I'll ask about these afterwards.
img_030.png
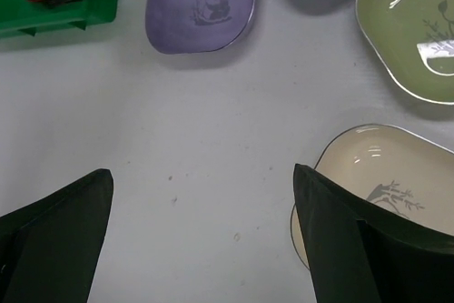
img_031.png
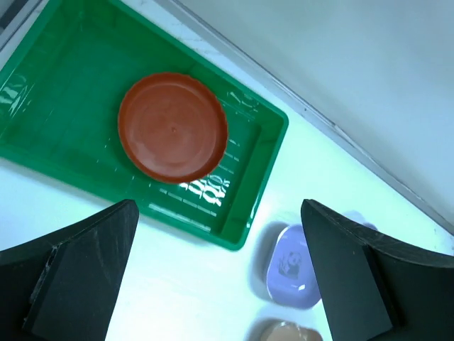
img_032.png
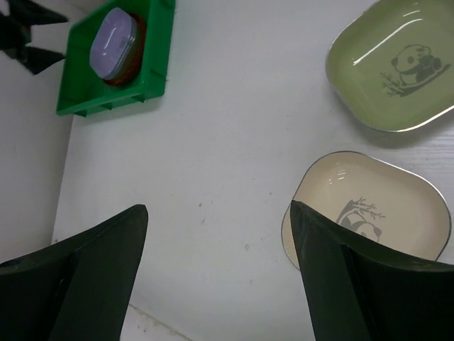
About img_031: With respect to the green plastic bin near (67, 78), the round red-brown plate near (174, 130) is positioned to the right in the frame.
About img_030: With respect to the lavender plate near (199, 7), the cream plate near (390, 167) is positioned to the right in the frame.
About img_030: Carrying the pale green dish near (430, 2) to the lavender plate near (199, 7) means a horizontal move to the left in the frame.
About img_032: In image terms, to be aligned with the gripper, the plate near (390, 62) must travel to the left.
